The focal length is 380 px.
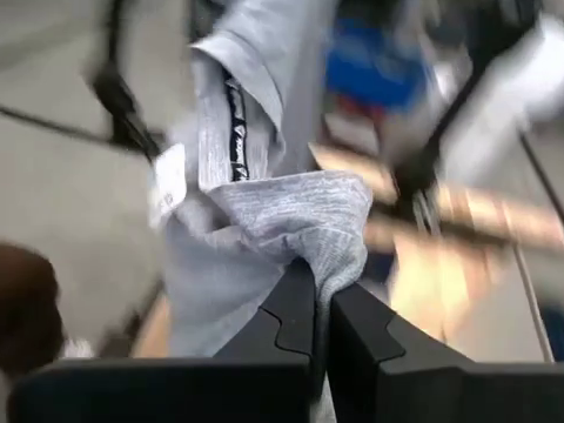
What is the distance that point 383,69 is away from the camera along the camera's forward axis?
6.479ft

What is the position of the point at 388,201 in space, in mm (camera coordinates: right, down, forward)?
(217, -20, 781)

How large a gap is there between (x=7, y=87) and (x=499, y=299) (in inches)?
105.26

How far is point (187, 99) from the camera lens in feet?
8.033

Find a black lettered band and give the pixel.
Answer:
(236,118)

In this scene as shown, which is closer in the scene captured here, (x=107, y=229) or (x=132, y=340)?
(x=132, y=340)

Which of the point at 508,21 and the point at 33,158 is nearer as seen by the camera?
the point at 508,21

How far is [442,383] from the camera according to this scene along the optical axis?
4.2 centimetres

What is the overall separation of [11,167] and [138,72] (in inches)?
45.49

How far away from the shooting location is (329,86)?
2.106m

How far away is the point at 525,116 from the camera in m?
1.721

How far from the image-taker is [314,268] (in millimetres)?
98

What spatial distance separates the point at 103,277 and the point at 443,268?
1.203m

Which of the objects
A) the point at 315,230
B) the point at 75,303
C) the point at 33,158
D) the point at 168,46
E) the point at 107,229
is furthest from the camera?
the point at 168,46

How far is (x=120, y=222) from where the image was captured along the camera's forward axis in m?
1.620

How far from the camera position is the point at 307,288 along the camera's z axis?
87mm

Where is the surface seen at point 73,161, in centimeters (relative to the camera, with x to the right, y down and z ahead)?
(-101.7, -24.3, 184.5)

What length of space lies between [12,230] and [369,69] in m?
1.788
